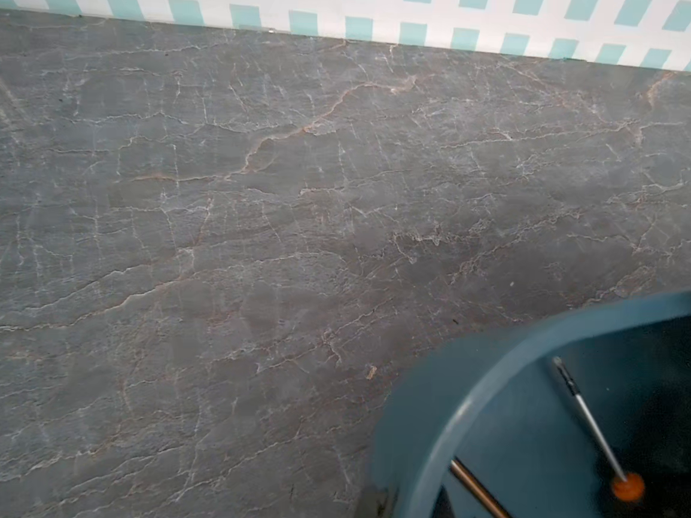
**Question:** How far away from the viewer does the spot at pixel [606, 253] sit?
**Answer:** The camera is 29.9 centimeters from the spot at pixel [606, 253].

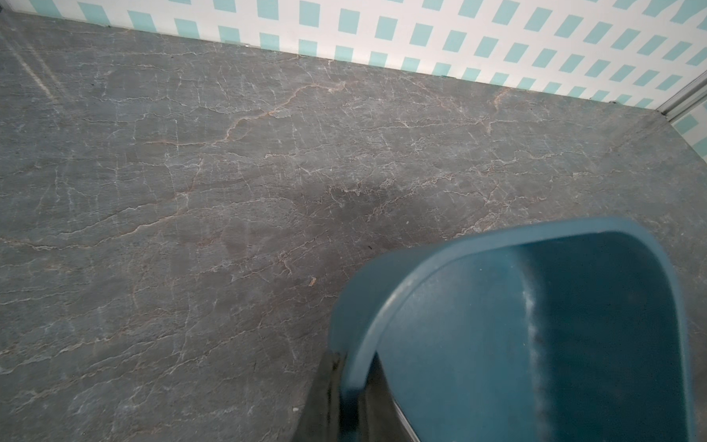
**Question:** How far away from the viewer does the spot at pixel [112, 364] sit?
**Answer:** The camera is 18.2 centimeters from the spot at pixel [112, 364].

